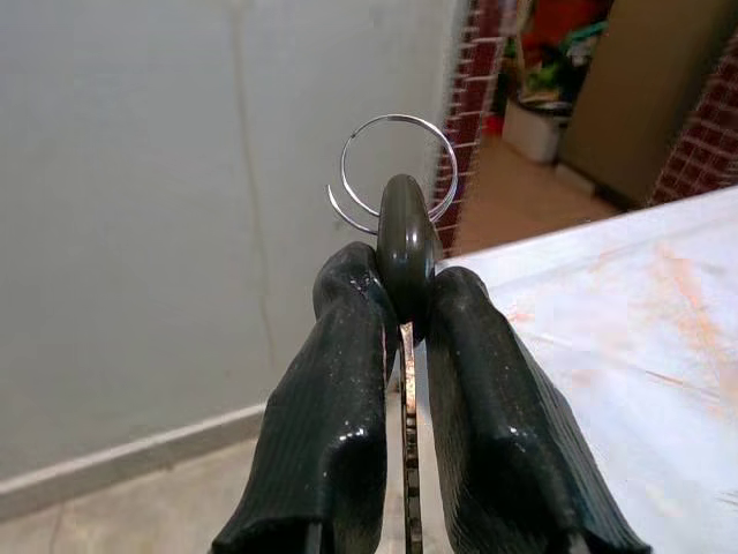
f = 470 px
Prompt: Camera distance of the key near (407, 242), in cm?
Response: The key near (407, 242) sits about 9.3 centimetres away.

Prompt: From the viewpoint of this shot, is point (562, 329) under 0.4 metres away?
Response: Yes

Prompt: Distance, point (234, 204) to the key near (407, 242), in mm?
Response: They're about 616 millimetres apart.

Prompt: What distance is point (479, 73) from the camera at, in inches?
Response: Approximately 25.9 inches.

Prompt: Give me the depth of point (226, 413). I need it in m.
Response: Estimated at 0.898 metres.

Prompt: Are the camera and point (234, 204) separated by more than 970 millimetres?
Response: No

